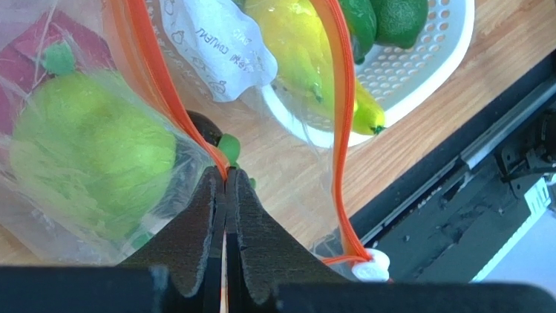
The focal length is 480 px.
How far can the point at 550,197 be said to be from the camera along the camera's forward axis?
0.659 meters

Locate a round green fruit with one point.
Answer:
(87, 149)

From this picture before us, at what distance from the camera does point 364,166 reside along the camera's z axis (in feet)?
1.587

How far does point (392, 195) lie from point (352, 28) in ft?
0.640

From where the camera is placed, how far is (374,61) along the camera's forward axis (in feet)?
1.473

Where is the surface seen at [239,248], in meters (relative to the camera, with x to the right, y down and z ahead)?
(-0.007, 0.017, 0.089)

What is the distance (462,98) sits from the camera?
0.562m

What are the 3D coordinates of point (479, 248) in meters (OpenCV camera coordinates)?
(0.224, 0.102, 0.575)

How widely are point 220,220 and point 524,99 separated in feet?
2.055

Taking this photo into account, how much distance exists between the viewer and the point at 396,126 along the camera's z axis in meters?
0.505

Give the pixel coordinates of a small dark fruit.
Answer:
(202, 124)

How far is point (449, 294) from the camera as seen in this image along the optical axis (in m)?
0.035

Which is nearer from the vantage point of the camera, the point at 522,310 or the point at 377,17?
the point at 522,310

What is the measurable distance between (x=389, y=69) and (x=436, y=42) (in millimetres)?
47

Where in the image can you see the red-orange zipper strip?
(120, 15)

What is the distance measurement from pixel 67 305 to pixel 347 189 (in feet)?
1.468

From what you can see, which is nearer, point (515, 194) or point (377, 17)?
point (377, 17)

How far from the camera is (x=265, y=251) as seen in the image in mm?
88

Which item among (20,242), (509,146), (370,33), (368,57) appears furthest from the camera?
(509,146)

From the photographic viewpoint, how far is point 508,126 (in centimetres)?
60.4
